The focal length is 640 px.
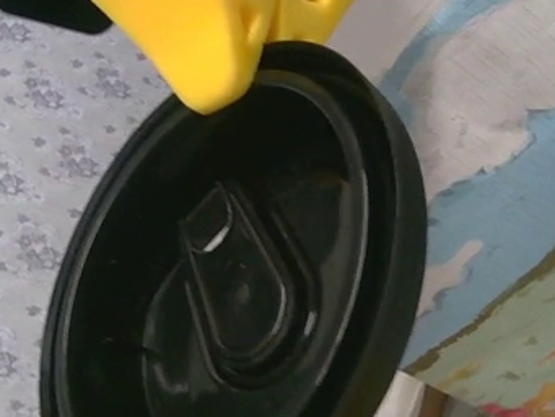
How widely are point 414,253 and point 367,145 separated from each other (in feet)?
0.059

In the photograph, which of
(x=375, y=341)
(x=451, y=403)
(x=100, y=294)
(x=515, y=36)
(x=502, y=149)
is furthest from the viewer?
(x=451, y=403)

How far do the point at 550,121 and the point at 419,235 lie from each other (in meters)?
0.193

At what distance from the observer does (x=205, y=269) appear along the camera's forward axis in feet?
0.426

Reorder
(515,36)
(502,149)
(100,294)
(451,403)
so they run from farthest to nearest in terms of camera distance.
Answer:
(451,403) → (502,149) → (515,36) → (100,294)

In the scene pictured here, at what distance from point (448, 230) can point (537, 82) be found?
7.8cm

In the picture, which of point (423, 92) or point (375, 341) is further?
point (423, 92)

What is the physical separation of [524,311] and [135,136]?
264 millimetres

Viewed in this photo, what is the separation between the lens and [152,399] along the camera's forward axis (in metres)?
0.128

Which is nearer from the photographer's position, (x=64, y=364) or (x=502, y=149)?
(x=64, y=364)

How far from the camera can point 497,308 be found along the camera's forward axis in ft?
1.101

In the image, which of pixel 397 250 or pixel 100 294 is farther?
pixel 100 294

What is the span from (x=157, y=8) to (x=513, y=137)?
0.598 feet

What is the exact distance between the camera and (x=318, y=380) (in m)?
0.083

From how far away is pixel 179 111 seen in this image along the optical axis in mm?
136

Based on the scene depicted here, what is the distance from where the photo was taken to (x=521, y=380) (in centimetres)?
38.3

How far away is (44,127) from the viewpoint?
0.699m

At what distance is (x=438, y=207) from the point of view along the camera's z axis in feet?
0.930

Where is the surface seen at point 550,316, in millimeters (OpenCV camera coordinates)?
(145, 58, 344)

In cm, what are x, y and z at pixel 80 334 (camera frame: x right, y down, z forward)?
(-4.2, 2.7, 13.3)

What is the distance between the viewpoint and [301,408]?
0.083 metres

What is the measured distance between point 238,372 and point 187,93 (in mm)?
55

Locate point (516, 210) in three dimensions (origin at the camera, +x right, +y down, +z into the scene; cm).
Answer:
(10.5, 0.1, 28.7)
